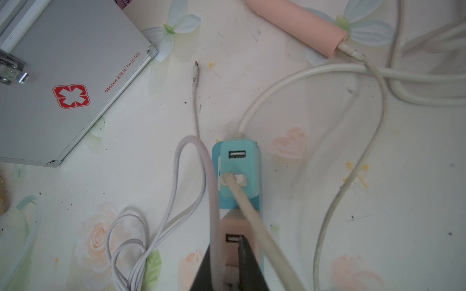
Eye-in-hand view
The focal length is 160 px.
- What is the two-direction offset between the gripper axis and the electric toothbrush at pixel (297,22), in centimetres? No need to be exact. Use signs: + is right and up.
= [8, 13]
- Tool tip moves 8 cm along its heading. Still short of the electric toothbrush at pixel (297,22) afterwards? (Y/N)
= Y
